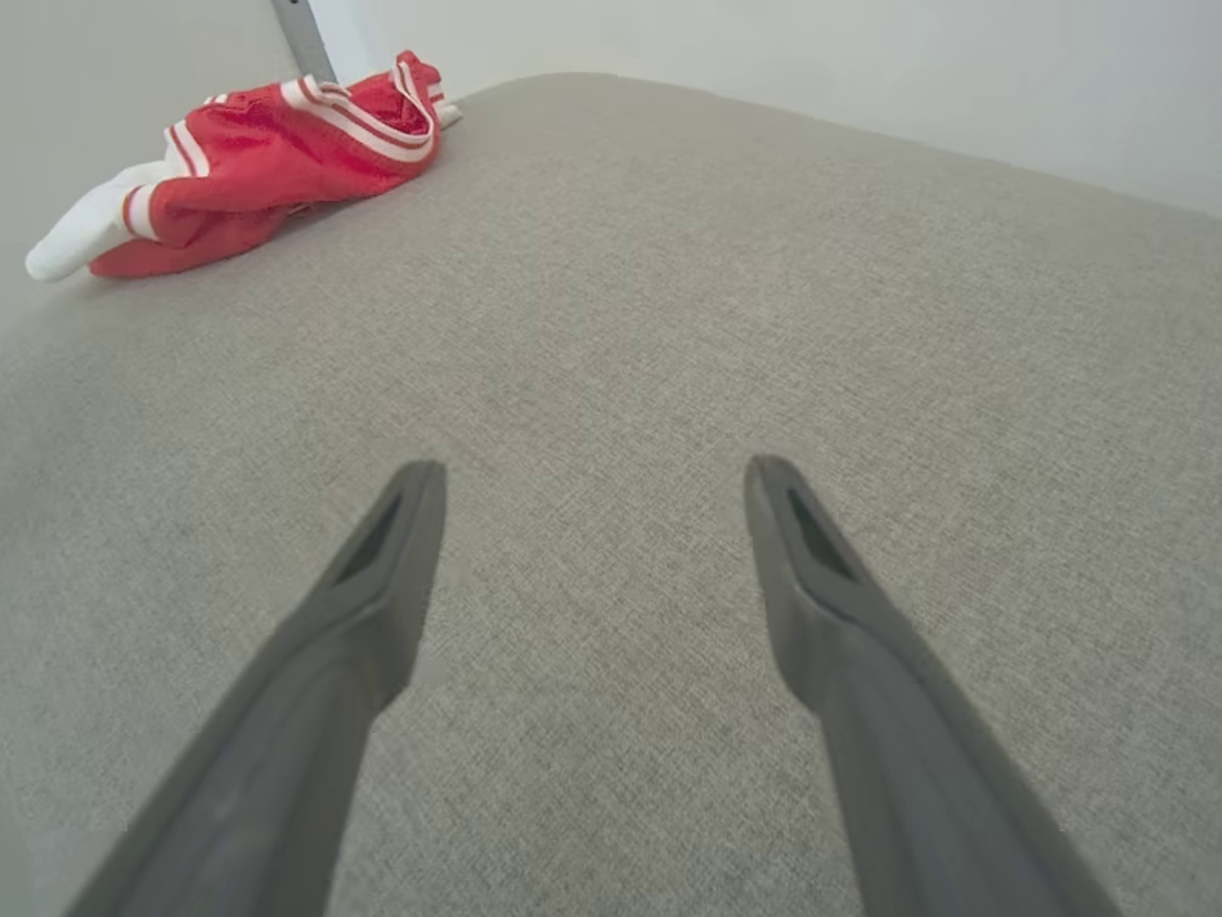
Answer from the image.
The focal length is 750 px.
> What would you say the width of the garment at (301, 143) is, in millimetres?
79 mm
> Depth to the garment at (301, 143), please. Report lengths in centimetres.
39.3 cm
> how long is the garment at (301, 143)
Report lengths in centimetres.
26.2 cm
